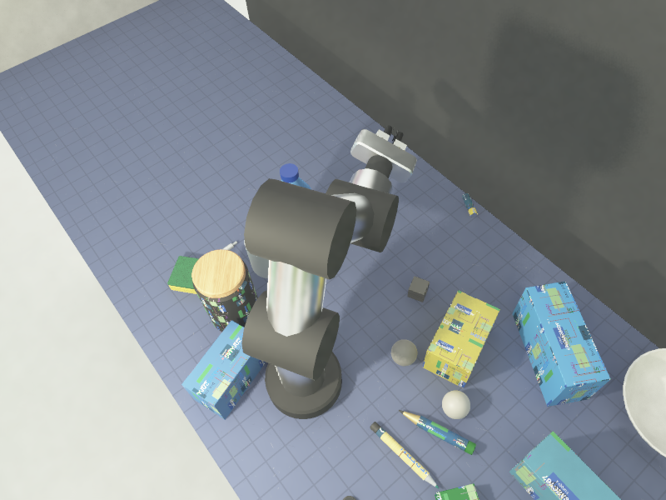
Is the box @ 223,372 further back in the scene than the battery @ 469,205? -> No
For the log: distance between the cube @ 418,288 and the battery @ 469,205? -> 223 mm
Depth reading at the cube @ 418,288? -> 928 mm
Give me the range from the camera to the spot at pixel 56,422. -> 1766 mm
